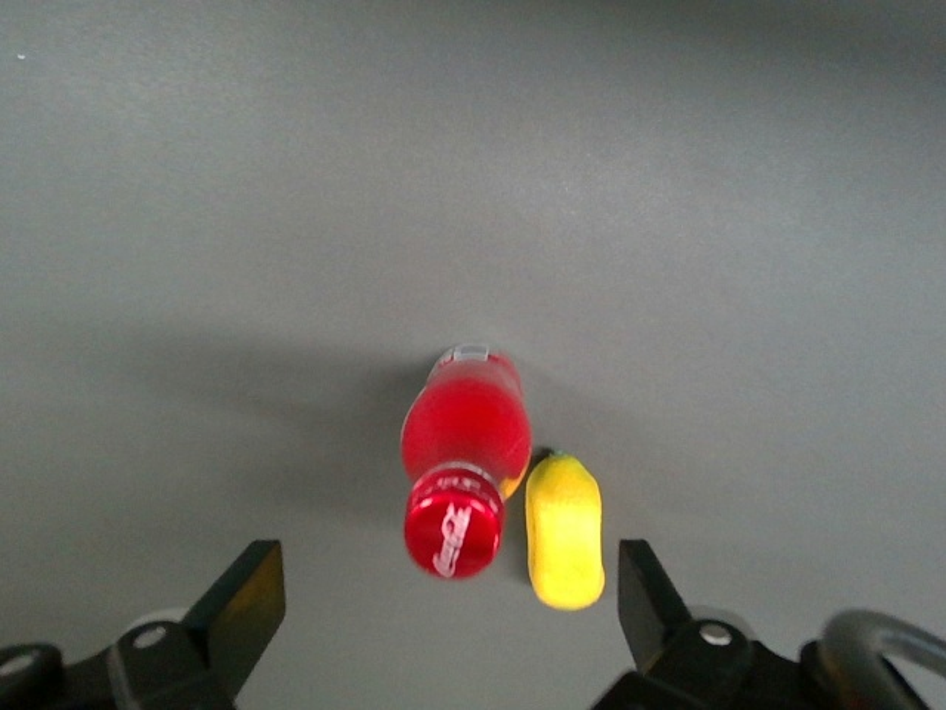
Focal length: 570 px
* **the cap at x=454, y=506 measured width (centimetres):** 2.5
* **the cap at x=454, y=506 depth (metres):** 0.144
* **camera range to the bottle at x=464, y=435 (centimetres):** 18.0
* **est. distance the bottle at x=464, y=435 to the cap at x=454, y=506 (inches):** 1.5
